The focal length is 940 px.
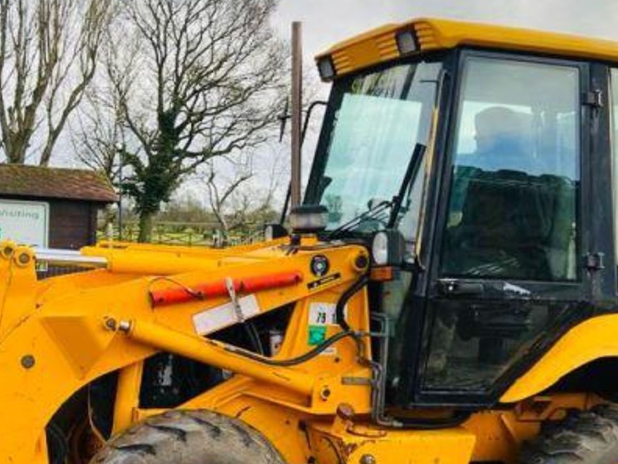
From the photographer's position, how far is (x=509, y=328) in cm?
412

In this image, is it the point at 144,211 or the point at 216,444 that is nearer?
the point at 216,444

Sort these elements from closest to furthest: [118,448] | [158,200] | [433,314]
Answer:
[118,448], [433,314], [158,200]

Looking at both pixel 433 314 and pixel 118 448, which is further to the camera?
pixel 433 314

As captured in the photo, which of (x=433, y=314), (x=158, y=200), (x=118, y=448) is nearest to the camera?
(x=118, y=448)

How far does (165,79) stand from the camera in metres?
28.8

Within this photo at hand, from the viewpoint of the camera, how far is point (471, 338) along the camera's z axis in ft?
13.3

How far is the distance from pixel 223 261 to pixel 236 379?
61 centimetres

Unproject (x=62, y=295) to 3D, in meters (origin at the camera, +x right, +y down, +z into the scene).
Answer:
(-1.00, 0.26, 3.75)

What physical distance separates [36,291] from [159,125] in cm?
2496

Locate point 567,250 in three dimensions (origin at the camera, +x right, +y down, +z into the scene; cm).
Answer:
(114, 9, 426)

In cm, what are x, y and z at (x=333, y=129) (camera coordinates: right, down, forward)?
(12, -53, 494)

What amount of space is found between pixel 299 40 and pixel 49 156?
12223 millimetres

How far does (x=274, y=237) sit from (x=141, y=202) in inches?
920

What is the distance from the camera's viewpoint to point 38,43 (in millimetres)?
25783

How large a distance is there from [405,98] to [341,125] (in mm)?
612

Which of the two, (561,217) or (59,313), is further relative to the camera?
(561,217)

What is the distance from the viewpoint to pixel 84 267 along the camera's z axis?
405 centimetres

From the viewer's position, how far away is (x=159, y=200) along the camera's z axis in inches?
1112

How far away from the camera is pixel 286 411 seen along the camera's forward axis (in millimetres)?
3982

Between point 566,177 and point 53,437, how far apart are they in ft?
8.38

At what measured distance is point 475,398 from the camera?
4.11m

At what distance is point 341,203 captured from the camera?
15.2 ft
